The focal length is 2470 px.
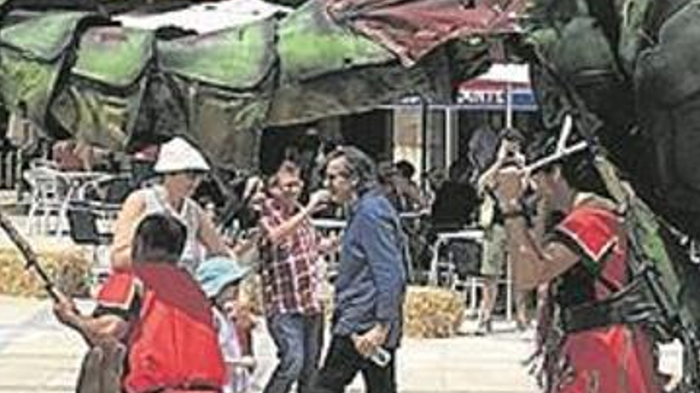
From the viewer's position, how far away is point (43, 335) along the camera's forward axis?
1953 cm

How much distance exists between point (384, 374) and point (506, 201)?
119 inches

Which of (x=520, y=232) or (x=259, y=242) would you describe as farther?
(x=259, y=242)

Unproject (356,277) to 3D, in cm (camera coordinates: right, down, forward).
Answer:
(3, 37, 1137)

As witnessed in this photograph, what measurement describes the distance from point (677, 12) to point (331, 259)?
11.6 m

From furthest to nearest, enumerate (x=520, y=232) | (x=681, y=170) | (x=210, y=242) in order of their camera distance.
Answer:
(x=210, y=242)
(x=520, y=232)
(x=681, y=170)

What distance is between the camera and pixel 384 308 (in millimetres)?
11239

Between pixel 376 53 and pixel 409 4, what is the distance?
0.17m

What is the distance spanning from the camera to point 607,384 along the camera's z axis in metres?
8.06

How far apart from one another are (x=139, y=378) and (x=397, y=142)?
71.1 feet

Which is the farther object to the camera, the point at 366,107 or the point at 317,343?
the point at 317,343

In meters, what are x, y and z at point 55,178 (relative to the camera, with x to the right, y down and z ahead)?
(-3.07, -0.19, 25.87)

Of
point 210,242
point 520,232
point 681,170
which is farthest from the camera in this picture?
point 210,242

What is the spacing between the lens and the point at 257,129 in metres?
7.27

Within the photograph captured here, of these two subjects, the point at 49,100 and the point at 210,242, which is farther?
the point at 210,242

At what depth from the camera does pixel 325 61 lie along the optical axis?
7.23 metres

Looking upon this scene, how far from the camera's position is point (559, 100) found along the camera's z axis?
23.7ft

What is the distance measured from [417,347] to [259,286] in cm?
553

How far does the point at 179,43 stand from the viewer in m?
7.30

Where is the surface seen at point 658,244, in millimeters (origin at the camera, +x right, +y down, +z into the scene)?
(885, 137, 7079)

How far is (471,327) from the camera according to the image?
2005cm

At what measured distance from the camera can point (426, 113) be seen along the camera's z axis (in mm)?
27562

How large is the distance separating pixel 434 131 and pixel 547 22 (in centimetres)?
2221
